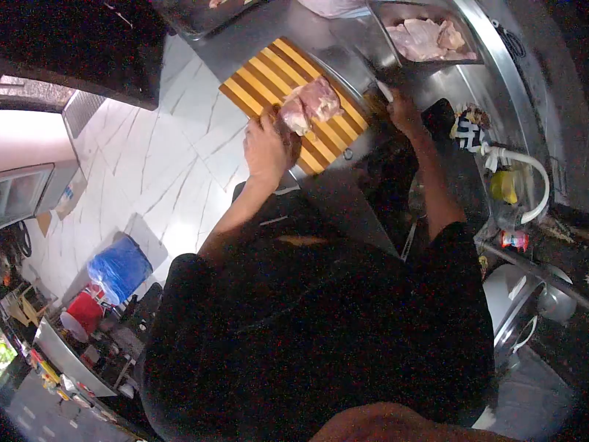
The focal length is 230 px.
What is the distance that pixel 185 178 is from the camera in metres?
1.252

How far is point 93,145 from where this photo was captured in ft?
3.692

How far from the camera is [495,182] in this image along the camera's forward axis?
1.900 feet

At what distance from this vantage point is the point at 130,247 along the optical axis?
4.171 feet

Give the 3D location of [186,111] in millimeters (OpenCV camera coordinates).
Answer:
(-645, -659, 1131)

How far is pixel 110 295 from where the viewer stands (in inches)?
38.34

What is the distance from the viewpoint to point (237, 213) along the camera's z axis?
0.363m

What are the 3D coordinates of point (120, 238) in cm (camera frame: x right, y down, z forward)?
(-123.7, 13.1, 125.6)

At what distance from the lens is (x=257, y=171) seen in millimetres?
368

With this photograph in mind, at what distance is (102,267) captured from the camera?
96.8 centimetres

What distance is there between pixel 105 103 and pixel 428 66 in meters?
1.848

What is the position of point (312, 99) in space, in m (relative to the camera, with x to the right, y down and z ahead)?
(0.039, -0.250, 0.420)

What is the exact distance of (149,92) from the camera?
3.438 feet
